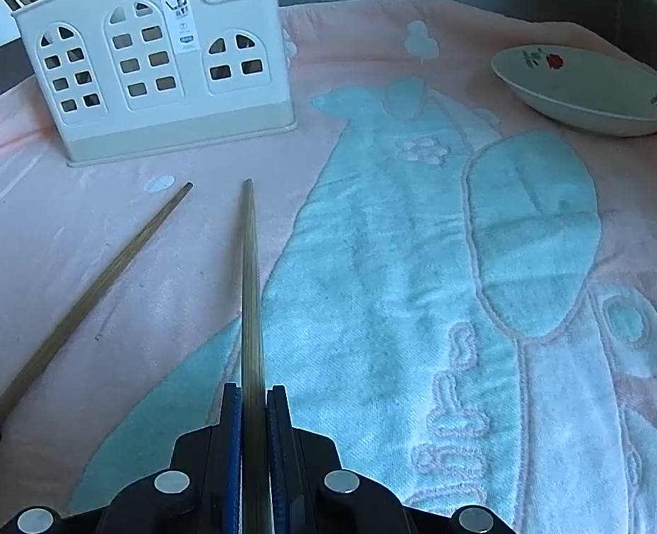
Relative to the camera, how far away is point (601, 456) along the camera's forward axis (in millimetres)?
119

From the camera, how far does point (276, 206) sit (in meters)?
0.236

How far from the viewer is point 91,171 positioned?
0.973 ft

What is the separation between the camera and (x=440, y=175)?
25.1 cm

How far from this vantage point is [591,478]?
0.114 meters

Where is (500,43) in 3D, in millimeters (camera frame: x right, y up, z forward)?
(184, 225, 381)

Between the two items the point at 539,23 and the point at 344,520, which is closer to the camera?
the point at 344,520

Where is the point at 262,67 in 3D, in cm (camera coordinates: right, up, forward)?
(-4.1, 13.9, 28.0)

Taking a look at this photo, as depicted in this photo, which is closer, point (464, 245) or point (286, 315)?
point (286, 315)

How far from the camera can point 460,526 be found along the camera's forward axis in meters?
0.066

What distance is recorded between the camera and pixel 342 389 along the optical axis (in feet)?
0.490

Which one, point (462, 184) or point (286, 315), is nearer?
point (286, 315)

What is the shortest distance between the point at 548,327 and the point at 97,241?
0.768 feet

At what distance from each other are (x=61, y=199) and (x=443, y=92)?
0.326 metres

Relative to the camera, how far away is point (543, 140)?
285 mm

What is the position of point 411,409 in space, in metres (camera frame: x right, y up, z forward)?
(0.029, -0.047, 0.141)

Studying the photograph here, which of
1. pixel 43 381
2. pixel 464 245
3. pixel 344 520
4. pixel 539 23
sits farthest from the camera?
pixel 539 23

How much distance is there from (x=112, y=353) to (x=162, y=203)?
11.3cm

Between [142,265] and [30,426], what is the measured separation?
0.098 m

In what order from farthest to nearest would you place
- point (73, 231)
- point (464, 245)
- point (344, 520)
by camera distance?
1. point (73, 231)
2. point (464, 245)
3. point (344, 520)

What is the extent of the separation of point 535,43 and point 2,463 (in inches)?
20.91

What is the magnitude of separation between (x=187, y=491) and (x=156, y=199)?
218 millimetres

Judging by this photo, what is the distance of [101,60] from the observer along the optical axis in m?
0.254
